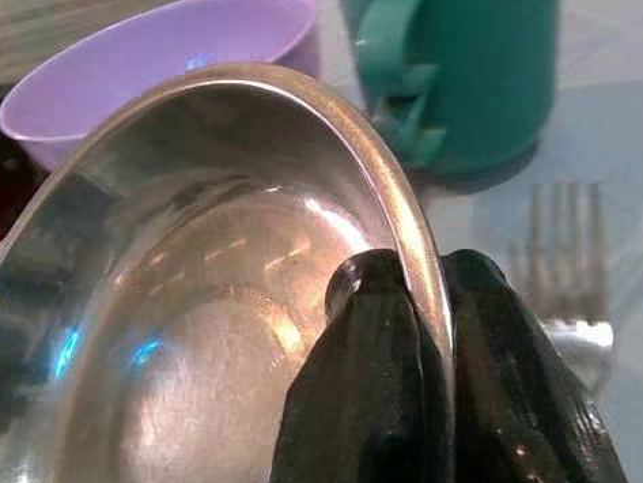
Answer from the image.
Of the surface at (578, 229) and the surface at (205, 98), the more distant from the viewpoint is the surface at (578, 229).
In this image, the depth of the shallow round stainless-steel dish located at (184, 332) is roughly 15.4 centimetres.
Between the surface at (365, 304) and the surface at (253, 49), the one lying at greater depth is the surface at (253, 49).
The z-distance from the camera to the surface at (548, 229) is 17.5 centimetres.
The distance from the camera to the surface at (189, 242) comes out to 16.3 centimetres.
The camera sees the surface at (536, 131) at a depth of 18.1 centimetres.
